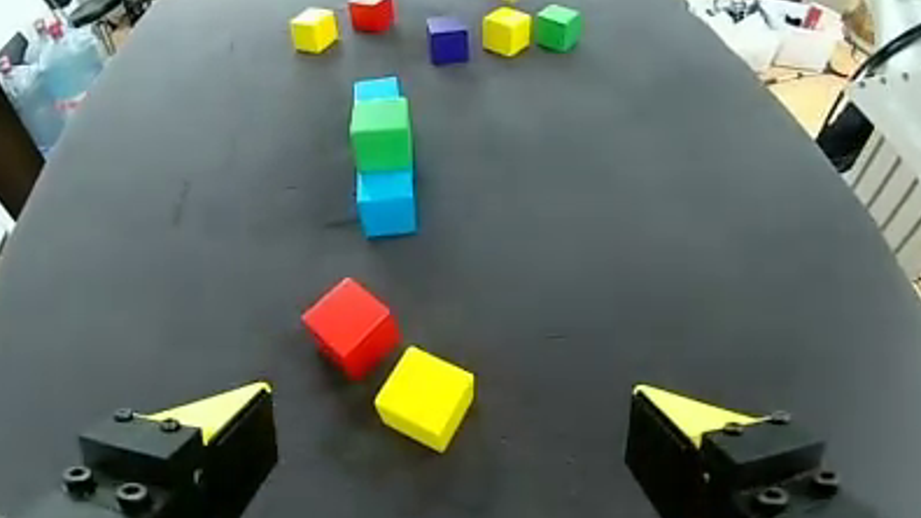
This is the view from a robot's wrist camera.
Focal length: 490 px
If the small green cube at 558,26 were pushed toward the left edge of the photo, would it get horizontally farther from the blue cube at 383,192?
no
Looking from the bottom of the picture upward, is the blue cube at 383,192 seen earlier than the small green cube at 558,26?
yes
For a person standing opposite the camera and facing it, which side of the small green cube at 558,26 is the red cube at 350,325 on from their point of view, left or right?
right
In a camera coordinate system whose z axis points into the scene, would the red cube at 350,325 sit at a higher z than the small green cube at 558,26?
no
